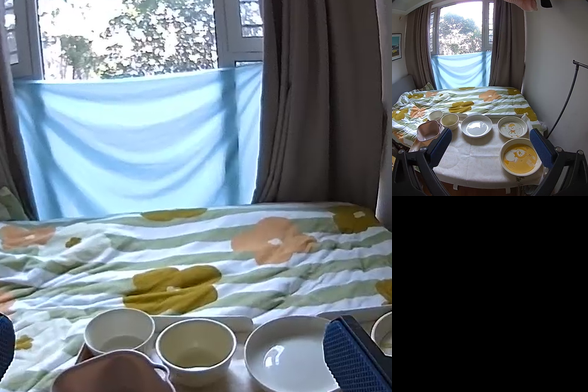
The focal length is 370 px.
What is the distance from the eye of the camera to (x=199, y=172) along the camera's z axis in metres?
1.757

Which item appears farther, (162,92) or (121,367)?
(162,92)

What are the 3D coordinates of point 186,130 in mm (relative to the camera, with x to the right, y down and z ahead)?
(-41, -305, 1699)

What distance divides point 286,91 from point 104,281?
104.0cm

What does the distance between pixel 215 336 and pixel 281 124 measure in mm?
1166

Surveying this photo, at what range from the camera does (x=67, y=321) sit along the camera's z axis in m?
0.901

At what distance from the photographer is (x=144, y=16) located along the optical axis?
1571mm

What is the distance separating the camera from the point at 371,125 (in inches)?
58.14

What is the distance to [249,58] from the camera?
163.2 cm

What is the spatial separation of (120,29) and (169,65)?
292mm

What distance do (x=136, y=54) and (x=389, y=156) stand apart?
123.2cm

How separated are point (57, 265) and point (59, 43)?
1.079 meters

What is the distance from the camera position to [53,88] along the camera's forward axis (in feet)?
5.256

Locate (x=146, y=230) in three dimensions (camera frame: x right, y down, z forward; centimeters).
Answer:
(-18.6, 12.7, 136.4)

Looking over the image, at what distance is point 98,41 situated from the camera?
159.1 centimetres

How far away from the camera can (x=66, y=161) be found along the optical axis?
67.34 inches

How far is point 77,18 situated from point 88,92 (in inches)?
14.93

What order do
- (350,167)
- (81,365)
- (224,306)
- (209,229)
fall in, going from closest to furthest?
(81,365)
(224,306)
(209,229)
(350,167)

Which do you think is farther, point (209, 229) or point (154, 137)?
point (154, 137)

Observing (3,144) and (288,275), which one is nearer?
(288,275)

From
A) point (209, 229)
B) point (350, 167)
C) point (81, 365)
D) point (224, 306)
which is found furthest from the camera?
point (350, 167)

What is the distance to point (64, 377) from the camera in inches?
16.87

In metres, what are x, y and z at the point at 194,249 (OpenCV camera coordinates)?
(-0.002, 0.182, 1.237)
